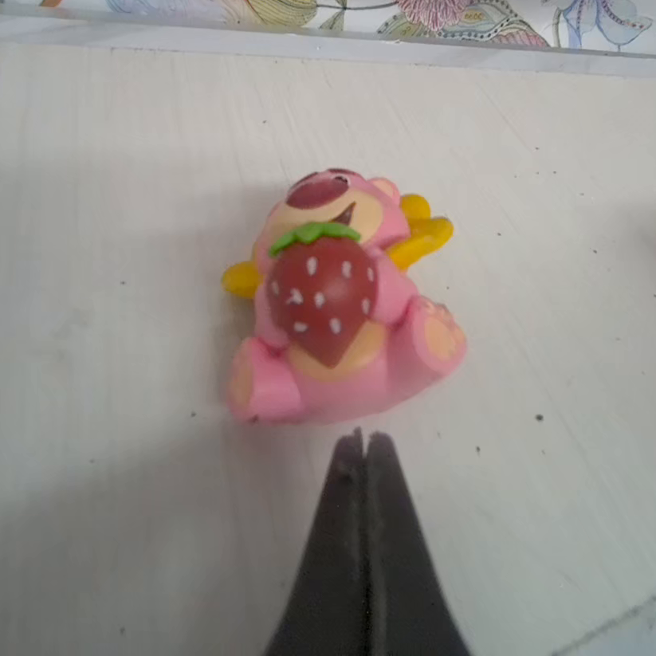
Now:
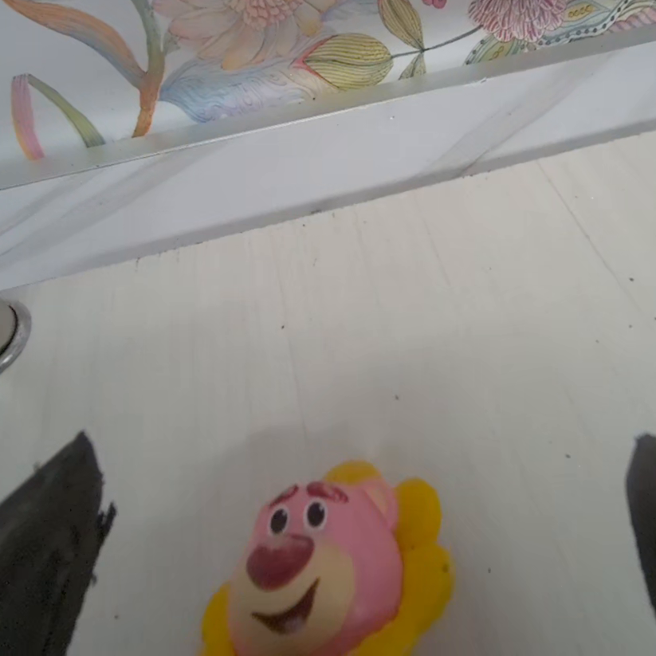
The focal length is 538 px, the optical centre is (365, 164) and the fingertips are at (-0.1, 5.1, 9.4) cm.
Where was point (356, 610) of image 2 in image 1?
[383, 229]
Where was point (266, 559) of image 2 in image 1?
[311, 190]
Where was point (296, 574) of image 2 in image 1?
[336, 197]
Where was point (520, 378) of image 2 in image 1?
[461, 185]
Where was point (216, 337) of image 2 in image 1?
[200, 117]
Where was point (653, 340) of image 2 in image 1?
[552, 182]
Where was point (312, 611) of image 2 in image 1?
[351, 221]
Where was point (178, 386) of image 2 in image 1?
[166, 142]
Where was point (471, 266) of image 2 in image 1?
[420, 117]
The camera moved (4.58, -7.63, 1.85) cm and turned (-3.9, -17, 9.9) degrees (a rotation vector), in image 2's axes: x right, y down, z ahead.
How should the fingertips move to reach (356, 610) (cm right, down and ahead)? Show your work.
Same point in image 1: (383, 229)
Lens distortion: small
With the camera's turn undone = (383, 229) rotated by (3.9, 17, -9.9) degrees = (557, 176)
Disparity in y = 176 - 610 = -434 px
Pixels from centre = 176 - 164 = 12 px
Depth = (focal length * move down - pixels from centre * move ahead) / disparity = (538 * (-7.63) - 12 * 1.85) / (-434) = (-4104.94 - 22.2) / (-434) = -4127.14 / (-434) = 9.5 cm
Right of the camera ~ -0.2 cm
Down from the camera ~ 7.4 cm
Offset = (right, down, depth) - fingertips = (-0.2, 7.4, 9.5) - (-0.1, 5.1, 9.4) = (-0.1, 2.3, 0.1) cm
Would closing now pinch that exact spot? no
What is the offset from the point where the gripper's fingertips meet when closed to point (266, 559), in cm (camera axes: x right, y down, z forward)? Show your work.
Same point in image 1: (311, 190)
Lens distortion: small
With the camera's turn undone = (311, 190) rotated by (3.9, 17, -9.9) degrees = (474, 148)
Disparity in y = 148 - 559 = -411 px
Pixels from centre = 148 - 164 = -16 px
Depth = (focal length * move down - pixels from centre * move ahead) / disparity = (538 * (-7.63) - (-16) * 1.85) / (-411) = (-4104.94 - (-29.6)) / (-411) = -4075.34 / (-411) = 9.9 cm
Right of the camera ~ -1.8 cm
Down from the camera ~ 6.8 cm
Offset = (right, down, depth) - fingertips = (-1.8, 6.8, 9.9) - (-0.1, 5.1, 9.4) = (-1.7, 1.7, 0.5) cm
Would closing now pinch that exact spot? maybe
